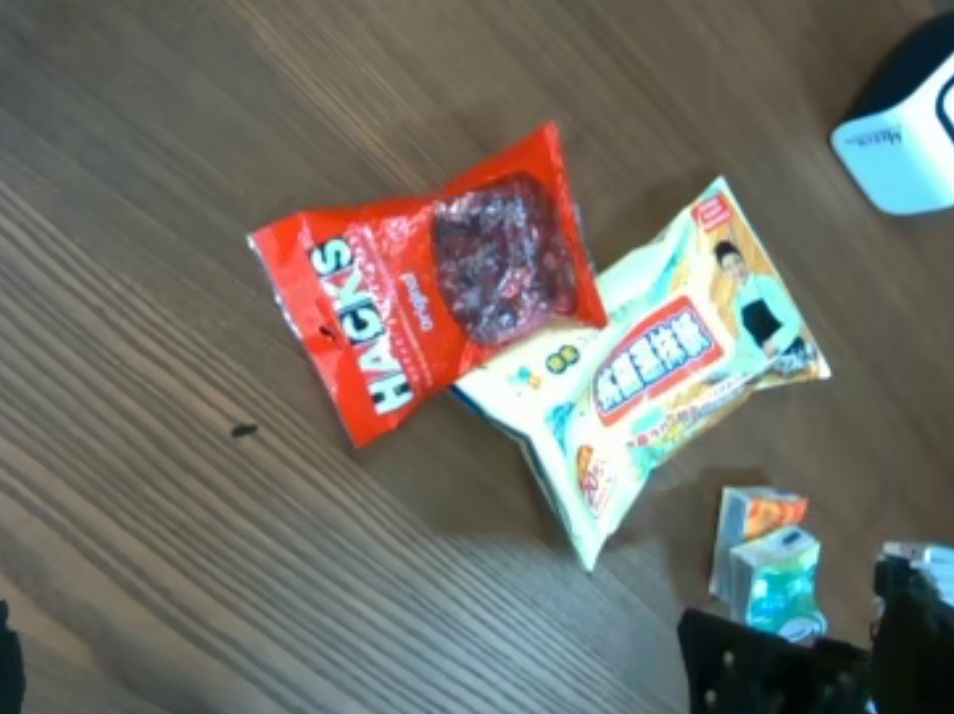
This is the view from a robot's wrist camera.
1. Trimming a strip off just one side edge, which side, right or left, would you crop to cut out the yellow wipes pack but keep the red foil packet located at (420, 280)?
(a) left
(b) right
b
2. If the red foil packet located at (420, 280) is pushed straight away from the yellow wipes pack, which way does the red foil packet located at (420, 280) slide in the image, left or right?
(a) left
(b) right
a
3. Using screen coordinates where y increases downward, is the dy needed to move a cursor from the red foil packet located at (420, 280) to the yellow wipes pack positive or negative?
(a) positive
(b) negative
a
